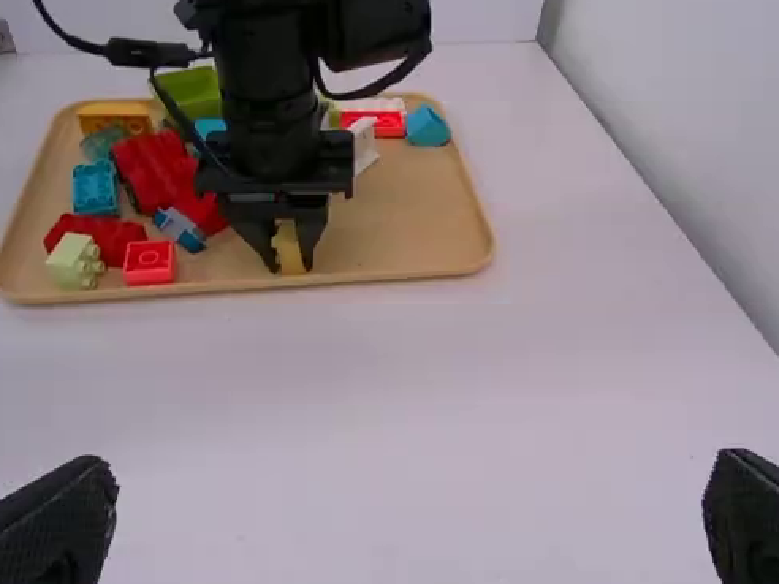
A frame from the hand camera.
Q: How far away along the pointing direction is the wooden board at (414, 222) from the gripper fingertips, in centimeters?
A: 42.3 cm.
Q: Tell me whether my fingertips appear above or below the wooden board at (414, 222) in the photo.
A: Below.
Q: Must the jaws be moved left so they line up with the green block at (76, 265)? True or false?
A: True.
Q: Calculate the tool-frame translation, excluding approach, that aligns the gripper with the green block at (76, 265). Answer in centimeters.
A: 23.4 cm left and 11.8 cm down.
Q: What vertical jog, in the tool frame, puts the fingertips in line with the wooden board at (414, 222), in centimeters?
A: 13.0 cm down.
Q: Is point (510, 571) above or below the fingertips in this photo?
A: Below.
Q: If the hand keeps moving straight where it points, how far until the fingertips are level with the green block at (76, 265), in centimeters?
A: 31.4 cm.
